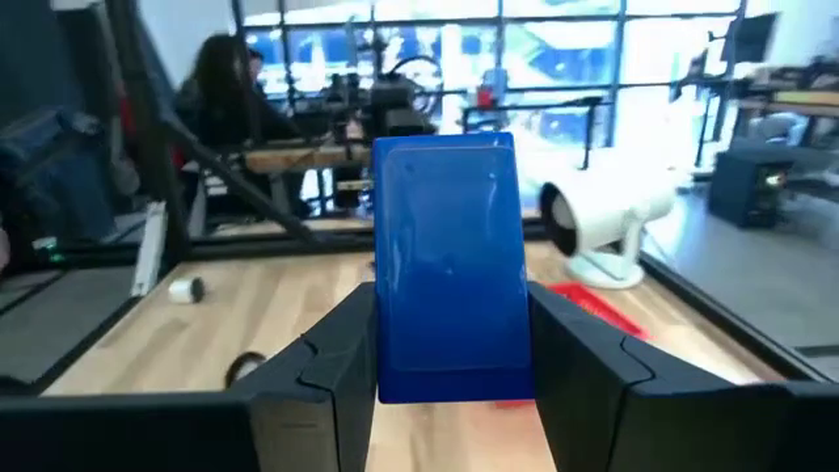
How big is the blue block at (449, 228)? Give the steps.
Physical span ≈ 5.9 cm
Edge pixels: (447, 135), (455, 401)
Span in the image = √((455 - 447)² + (401 - 135)²) = 266 px
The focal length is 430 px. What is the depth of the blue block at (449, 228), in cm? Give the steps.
Depth = focal length × physical span / span in the image = 430 × 5.9 / 266 = 9.5 cm
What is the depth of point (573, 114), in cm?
420.9
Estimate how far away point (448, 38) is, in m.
3.955
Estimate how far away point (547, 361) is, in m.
0.086
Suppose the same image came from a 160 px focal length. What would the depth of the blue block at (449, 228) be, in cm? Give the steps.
Depth = focal length × physical span / span in the image = 160 × 5.9 / 266 = 3.5 cm
